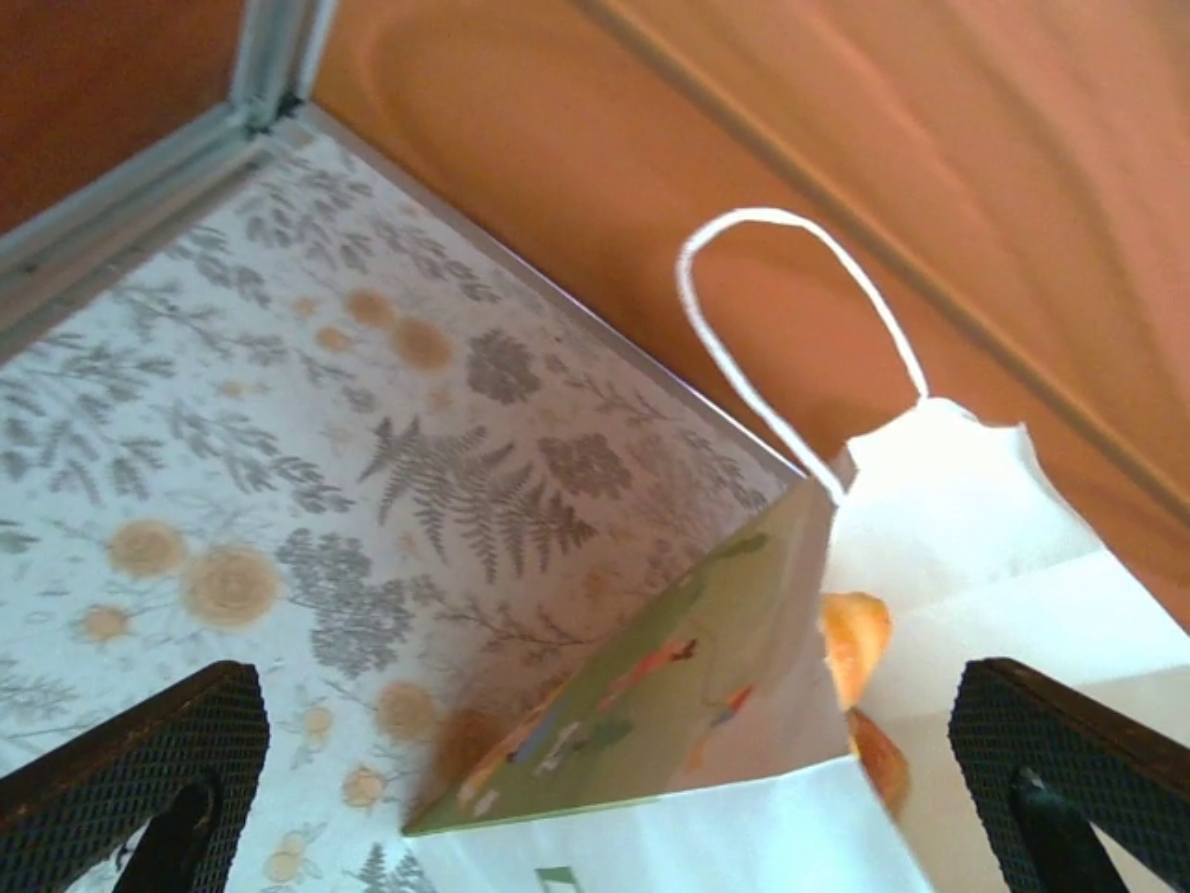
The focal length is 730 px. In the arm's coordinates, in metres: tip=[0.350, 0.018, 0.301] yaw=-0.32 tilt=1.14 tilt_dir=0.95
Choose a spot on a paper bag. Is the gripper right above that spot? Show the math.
Paper bag: pixel (688, 767)
Spot straight below the gripper: (229, 850)
Error right in the image ≈ 0.081 m
Error up in the image ≈ 0.011 m
Image right, in the arm's axes = (cos(yaw), sin(yaw)) = (cos(-0.32), sin(-0.32)) = (0.949, -0.315)
Image up, in the arm's axes = (-sin(yaw), cos(yaw)) = (0.315, 0.949)
Move = error right × image right + error up × image up = 0.081 × (0.949, -0.315) + 0.011 × (0.315, 0.949) = (0.080, -0.015) m
Goal = tip + move = (0.350, 0.018) + (0.080, -0.015) = (0.430, 0.003) m
Length of the move = √(0.080² + (-0.015)²) = 0.081 m
Lined up (within 0.02 m)? 0.081 ≥ 0.02, so no
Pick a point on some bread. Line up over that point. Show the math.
Bread: pixel (858, 627)
Spot straight below the gripper: (229, 850)
Error right in the image ≈ 0.180 m
Error up in the image ≈ 0.073 m
Image right, in the arm's axes = (cos(yaw), sin(yaw)) = (cos(-0.32), sin(-0.32)) = (0.949, -0.315)
Image up, in the arm's axes = (-sin(yaw), cos(yaw)) = (0.315, 0.949)
Move = error right × image right + error up × image up = 0.180 × (0.949, -0.315) + 0.073 × (0.315, 0.949) = (0.194, 0.013) m
Goal = tip + move = (0.350, 0.018) + (0.194, 0.013) = (0.544, 0.031) m
Length of the move = √(0.194² + 0.013²) = 0.194 m
Lined up before the move (within 0.02 m)? 0.194 ≥ 0.02, so no
